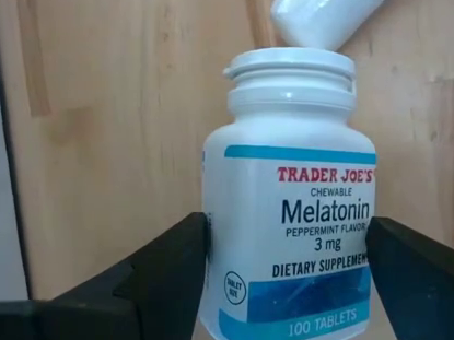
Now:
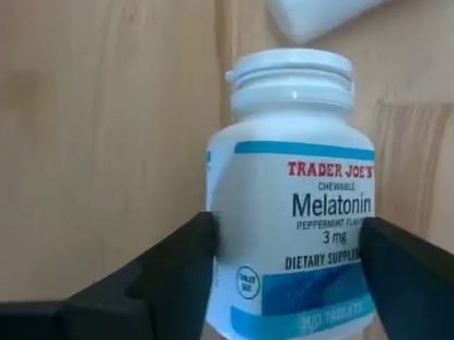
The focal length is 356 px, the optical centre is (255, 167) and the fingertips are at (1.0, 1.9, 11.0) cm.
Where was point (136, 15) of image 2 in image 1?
[170, 33]
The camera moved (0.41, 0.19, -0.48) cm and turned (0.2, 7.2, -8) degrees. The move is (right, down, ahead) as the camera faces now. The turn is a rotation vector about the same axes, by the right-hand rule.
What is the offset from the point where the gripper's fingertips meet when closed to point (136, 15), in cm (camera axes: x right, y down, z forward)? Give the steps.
In image 1: (170, 33)
Lens distortion: small
Corrected for the turn = (170, 33) rotated by (-0.2, -7.2, 8) degrees = (142, 16)
Parallax in x = 142 - 136 = 6 px, too small to triangulate
Depth ≈ 12.9 cm
Right of the camera = (x - centre x) · depth / focal length = (136 - 255) · 12.9 / 356 = -4.3 cm
Down from the camera = (y - centre y) · depth / focal length = (15 - 167) · 12.9 / 356 = -5.5 cm
Offset = (right, down, depth) - fingertips = (-4.3, -5.5, 12.9) - (1.0, 1.9, 11.0) = (-5.3, -7.4, 1.9) cm
Between the fingers? no
